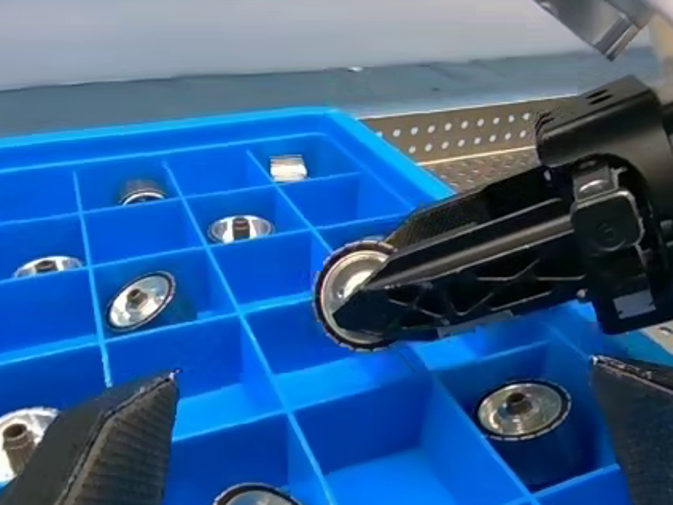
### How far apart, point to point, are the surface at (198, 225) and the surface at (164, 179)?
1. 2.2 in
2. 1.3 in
1.

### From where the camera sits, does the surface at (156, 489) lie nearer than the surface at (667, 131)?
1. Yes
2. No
1.

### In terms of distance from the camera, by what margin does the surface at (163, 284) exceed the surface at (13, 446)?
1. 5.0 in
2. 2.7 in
2.

